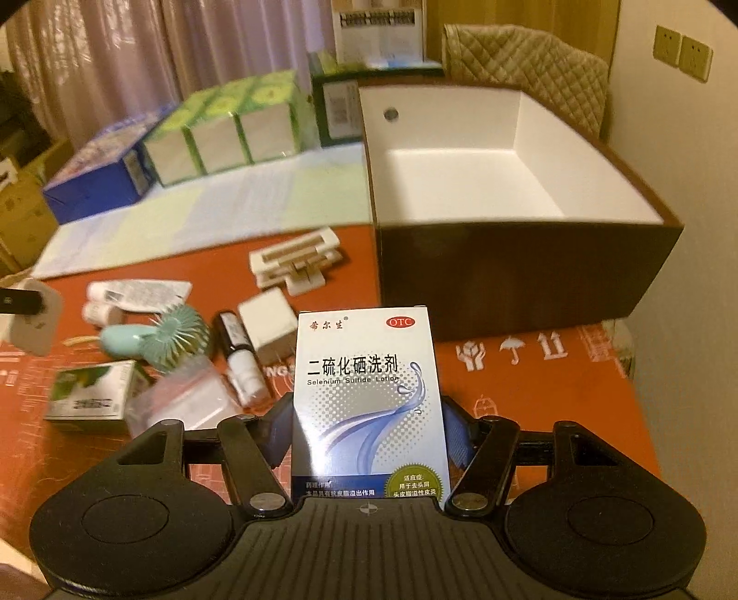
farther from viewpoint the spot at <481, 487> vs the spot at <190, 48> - the spot at <190, 48>
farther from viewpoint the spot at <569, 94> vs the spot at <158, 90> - the spot at <158, 90>
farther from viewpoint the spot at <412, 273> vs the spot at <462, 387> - the spot at <462, 387>
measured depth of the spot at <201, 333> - 26 cm
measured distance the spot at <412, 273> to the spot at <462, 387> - 10 cm
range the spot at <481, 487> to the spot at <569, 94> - 85 cm
